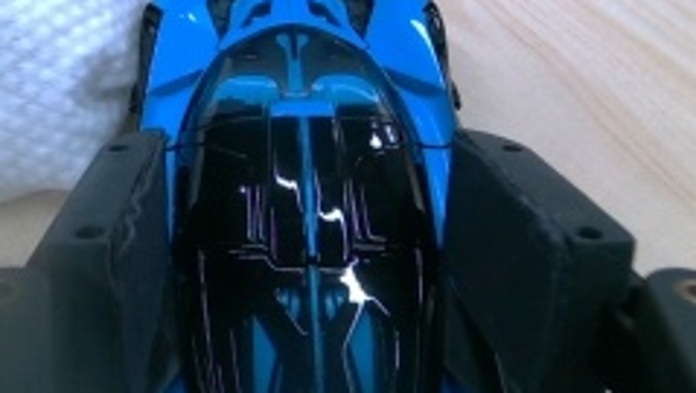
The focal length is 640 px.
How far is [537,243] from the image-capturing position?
74mm

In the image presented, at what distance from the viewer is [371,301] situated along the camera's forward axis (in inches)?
3.83

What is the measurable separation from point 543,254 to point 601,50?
11.8 centimetres

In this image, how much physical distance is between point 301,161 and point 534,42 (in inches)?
3.76

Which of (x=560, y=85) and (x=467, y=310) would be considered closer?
(x=467, y=310)

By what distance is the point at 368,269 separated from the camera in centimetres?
9.9

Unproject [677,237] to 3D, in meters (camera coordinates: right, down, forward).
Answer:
(0.069, 0.008, 0.147)

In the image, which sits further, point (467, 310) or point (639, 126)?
point (639, 126)

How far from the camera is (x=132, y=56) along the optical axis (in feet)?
0.43

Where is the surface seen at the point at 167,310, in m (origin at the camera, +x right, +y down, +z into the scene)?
(-0.025, 0.016, 0.086)

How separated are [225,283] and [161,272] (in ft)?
0.04

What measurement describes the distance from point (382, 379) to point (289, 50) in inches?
2.75

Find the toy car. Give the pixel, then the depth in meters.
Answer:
[298, 231], 0.099 meters

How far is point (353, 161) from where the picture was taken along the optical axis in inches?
4.13

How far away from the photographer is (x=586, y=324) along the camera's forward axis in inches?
2.88

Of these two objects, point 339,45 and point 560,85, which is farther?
point 560,85

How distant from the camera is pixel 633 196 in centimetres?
15.2

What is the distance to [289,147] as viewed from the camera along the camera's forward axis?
10.5 centimetres
